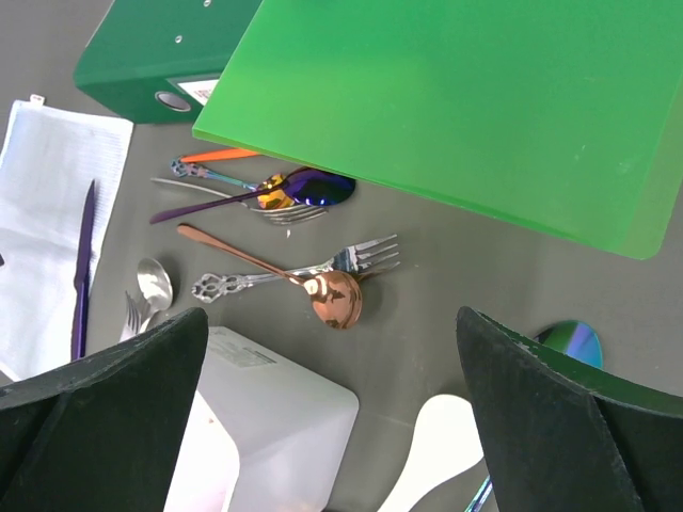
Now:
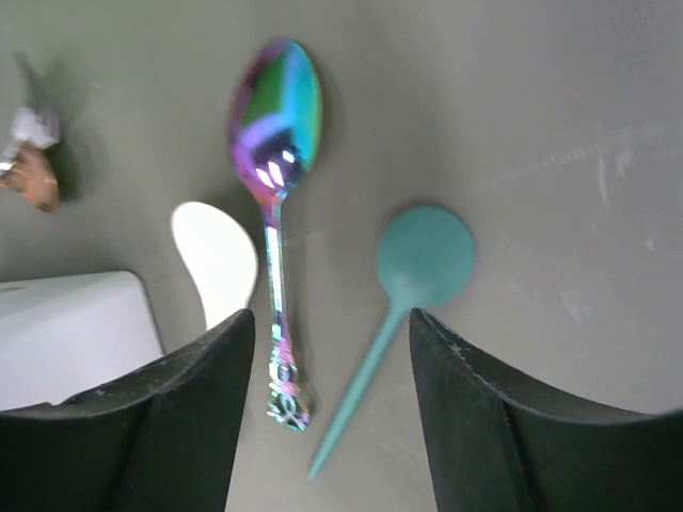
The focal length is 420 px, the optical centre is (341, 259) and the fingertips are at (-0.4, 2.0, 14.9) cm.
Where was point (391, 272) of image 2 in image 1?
out of view
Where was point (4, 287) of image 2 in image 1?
[261, 352]
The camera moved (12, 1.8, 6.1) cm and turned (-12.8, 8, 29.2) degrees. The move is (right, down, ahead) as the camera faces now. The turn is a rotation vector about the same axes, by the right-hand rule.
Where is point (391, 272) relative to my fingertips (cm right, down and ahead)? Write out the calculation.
Same point in image 1: out of view, so can't triangulate
Depth ≈ 19.3 cm
Right of the camera = (x - centre x) * depth / focal length = (391 - 341) * 19.3 / 420 = 2.3 cm
Down from the camera = (y - centre y) * depth / focal length = (272 - 259) * 19.3 / 420 = 0.6 cm
Offset = (right, down, depth) - fingertips = (2.3, 0.6, 19.3) - (-0.4, 2.0, 14.9) = (2.7, -1.4, 4.4) cm
Between the fingers? no
